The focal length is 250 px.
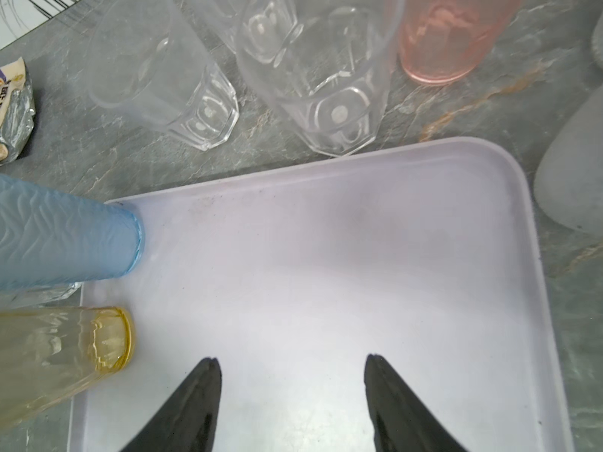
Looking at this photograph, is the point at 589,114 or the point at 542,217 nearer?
the point at 589,114

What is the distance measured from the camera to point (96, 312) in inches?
8.81

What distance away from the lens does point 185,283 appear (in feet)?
0.755

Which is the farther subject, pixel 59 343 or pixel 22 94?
pixel 22 94

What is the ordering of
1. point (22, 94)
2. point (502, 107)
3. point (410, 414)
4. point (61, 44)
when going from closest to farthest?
1. point (410, 414)
2. point (502, 107)
3. point (22, 94)
4. point (61, 44)

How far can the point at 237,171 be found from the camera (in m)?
0.232

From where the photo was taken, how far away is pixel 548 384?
0.461 feet

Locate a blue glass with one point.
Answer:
(35, 227)

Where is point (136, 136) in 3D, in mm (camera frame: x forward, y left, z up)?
(281, 189, 95)

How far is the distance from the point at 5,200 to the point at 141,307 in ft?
0.428

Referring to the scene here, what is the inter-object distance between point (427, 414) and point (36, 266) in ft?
0.802

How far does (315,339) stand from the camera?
0.187 metres

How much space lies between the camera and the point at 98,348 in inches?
8.28

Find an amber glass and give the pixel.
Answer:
(16, 364)

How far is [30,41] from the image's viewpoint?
0.391 metres

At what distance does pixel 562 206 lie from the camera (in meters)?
0.133

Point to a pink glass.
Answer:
[442, 43]

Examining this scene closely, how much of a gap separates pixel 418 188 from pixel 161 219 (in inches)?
9.15

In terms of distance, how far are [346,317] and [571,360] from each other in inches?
4.78

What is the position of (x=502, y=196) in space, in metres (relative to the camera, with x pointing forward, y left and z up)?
(0.160, -0.123, 0.017)
